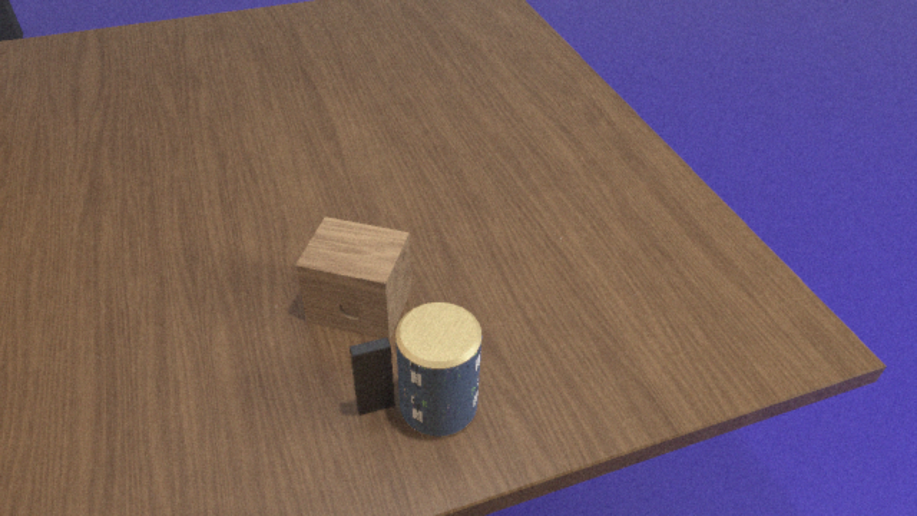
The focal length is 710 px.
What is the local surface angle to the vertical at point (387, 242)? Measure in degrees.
~90 deg

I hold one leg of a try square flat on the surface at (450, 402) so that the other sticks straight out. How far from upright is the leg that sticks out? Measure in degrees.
~90 deg

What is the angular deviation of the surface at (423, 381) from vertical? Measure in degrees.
~0 deg

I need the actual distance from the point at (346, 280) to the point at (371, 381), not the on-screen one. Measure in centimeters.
~10.8 centimeters

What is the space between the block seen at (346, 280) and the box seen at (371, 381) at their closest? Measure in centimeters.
~7.1 centimeters

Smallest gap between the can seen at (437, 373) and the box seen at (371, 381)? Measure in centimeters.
~0.5 centimeters

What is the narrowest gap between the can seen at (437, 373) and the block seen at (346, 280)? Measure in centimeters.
~5.9 centimeters

